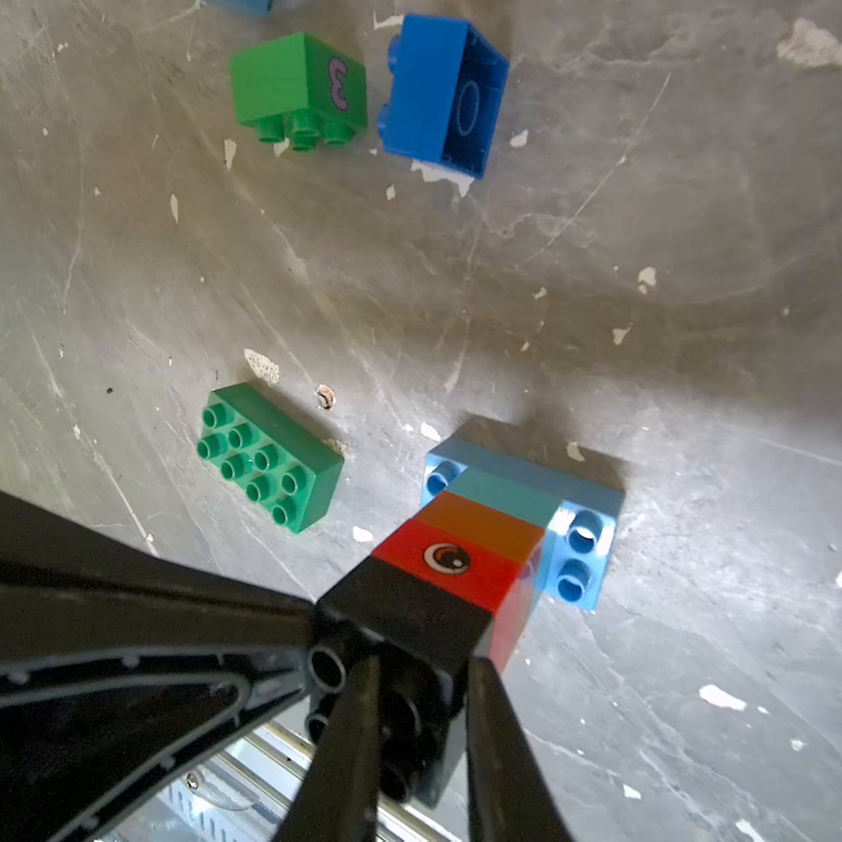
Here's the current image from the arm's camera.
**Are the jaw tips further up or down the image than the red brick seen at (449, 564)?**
down

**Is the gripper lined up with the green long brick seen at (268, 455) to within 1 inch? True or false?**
false

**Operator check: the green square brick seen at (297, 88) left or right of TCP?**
left

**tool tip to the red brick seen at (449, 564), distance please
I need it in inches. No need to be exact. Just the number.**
1

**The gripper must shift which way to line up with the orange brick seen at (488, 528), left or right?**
right

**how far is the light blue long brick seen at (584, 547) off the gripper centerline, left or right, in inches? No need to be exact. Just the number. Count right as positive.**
2

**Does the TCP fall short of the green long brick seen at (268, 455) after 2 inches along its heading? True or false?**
true

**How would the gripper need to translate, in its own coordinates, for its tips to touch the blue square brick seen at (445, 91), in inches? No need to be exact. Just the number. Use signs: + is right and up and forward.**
0, 4, 3

